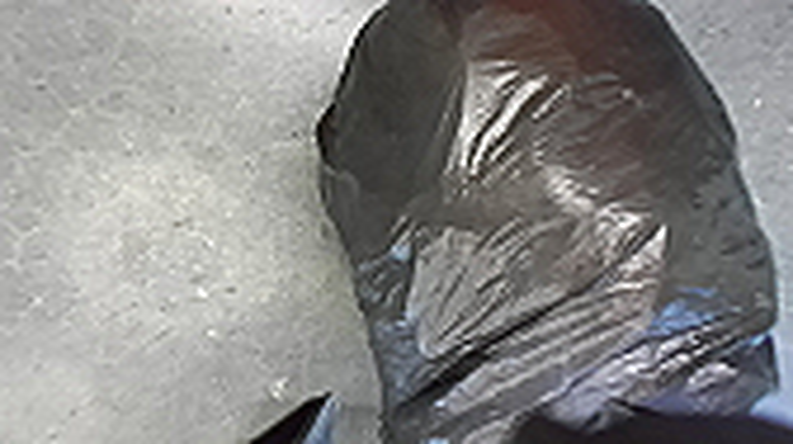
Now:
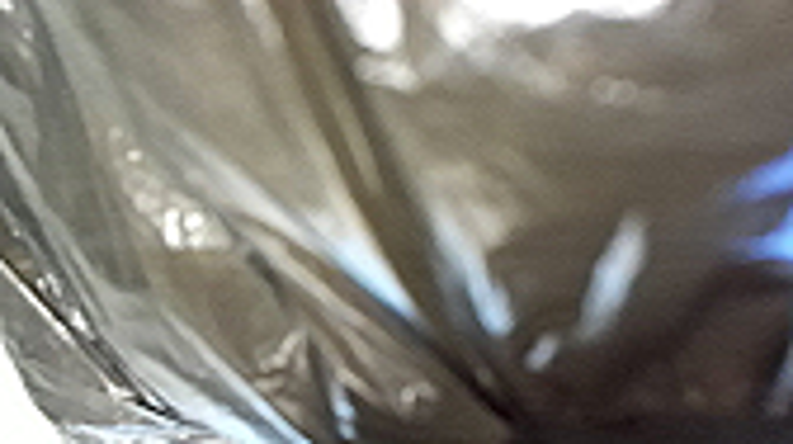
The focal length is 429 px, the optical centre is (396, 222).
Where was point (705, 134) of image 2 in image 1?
out of view
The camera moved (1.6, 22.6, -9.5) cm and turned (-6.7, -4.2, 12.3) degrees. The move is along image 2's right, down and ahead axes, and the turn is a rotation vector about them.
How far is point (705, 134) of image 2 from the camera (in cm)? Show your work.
In image 1: out of view, so can't triangulate
Depth ≈ 6.9 cm
